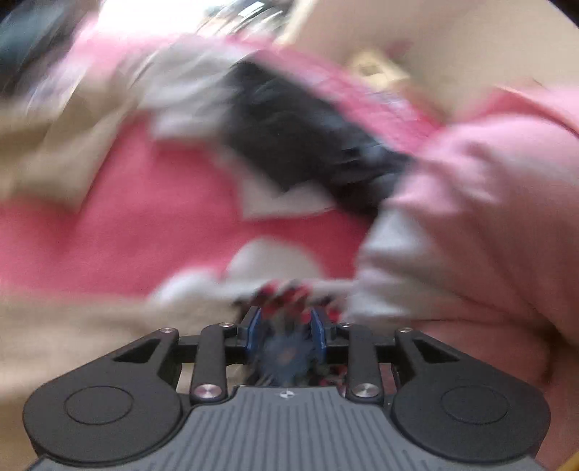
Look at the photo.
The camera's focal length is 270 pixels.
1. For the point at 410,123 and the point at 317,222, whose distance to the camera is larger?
Comparing how far the point at 410,123 and the point at 317,222 are from the camera, the farther is the point at 410,123.
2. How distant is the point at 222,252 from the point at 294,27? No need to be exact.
The distance from the point at 294,27 to the point at 222,252 is 167 cm.
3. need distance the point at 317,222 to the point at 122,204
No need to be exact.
The point at 317,222 and the point at 122,204 are 19 cm apart.
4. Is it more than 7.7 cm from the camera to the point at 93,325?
yes
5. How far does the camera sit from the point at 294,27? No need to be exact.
Seen from the camera, the point at 294,27 lies at a depth of 121 cm.
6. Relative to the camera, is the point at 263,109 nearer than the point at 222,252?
no
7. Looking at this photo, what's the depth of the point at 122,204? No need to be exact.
The distance between the lens and the point at 122,204 is 19 cm.
